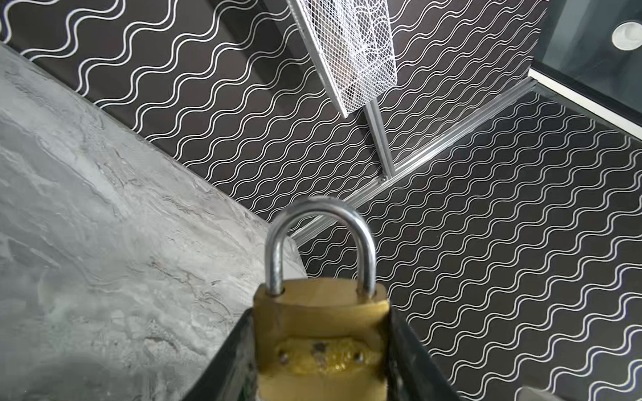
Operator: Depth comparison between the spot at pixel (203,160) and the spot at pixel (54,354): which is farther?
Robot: I'd go with the spot at pixel (203,160).
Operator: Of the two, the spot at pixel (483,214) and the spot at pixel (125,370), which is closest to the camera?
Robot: Going with the spot at pixel (125,370).
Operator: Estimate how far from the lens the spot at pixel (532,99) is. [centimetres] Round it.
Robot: The depth is 77 cm.
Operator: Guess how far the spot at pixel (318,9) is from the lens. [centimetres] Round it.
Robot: 28 cm from the camera.
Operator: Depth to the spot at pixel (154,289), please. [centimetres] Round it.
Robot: About 29 cm.
